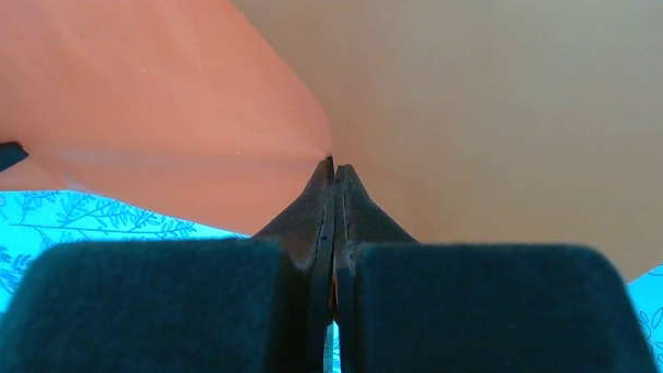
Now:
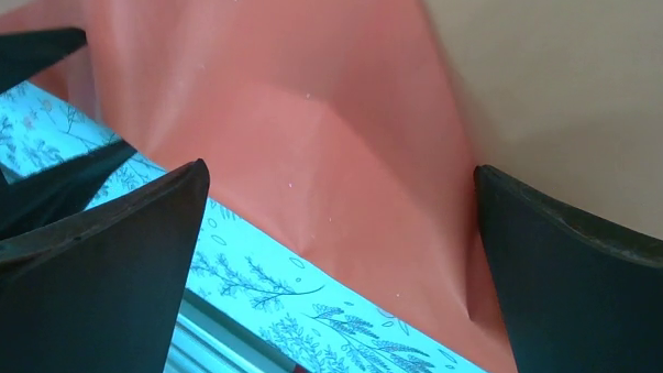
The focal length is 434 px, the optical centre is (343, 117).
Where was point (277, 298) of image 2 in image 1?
hidden
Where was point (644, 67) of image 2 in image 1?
[457, 46]
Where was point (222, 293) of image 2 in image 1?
hidden
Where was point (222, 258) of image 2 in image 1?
hidden
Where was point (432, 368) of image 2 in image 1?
hidden
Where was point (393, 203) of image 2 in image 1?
hidden
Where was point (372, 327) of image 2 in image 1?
hidden
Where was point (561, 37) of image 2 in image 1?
[408, 39]
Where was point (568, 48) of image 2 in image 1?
[414, 45]
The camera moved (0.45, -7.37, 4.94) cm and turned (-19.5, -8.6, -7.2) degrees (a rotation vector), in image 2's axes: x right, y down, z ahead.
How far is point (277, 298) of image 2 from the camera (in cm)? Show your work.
Same point in image 1: hidden, so can't triangulate
Depth by eye ≈ 24.1 cm
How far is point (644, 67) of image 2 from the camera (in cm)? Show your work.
Same point in image 1: (457, 46)
Lens distortion: small
With the camera's turn undone = (457, 46) rotated by (19.5, 8.6, 7.2) degrees = (570, -108)
Shift in y = -108 - 67 = -175 px
Pixels from centre = -108 - 117 = -225 px
Depth = (focal length · move down - pixels from centre · move ahead) / shift = (434 · (-7.37) - (-225) · 4.94) / (-175) = (-3198.58 - (-1111.5)) / (-175) = -2087.08 / (-175) = 11.9 cm
